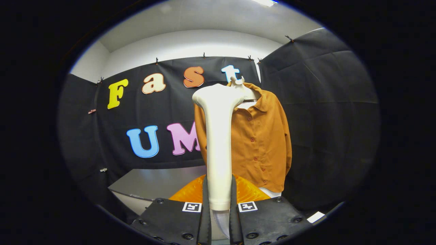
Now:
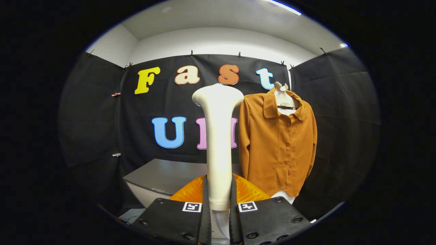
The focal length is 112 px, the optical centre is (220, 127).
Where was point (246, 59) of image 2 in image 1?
[210, 58]
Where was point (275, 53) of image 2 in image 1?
[240, 49]
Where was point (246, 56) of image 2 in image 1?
[211, 56]
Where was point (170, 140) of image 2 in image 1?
[146, 150]
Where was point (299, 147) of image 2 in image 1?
[268, 140]
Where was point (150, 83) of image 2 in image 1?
[120, 96]
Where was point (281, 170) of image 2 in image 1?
[252, 167]
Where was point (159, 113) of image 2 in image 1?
[132, 125]
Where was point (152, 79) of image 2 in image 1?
[122, 91]
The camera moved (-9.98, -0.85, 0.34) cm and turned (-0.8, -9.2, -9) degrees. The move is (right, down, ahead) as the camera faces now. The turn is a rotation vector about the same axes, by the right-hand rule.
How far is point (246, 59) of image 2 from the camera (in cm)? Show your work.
In image 1: (210, 58)
Lens distortion: too large to triangulate
Depth by eye ~ 98.5 cm
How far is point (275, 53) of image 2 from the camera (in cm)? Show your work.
In image 1: (240, 49)
Lens distortion: too large to triangulate
Depth by eye ~ 104.7 cm
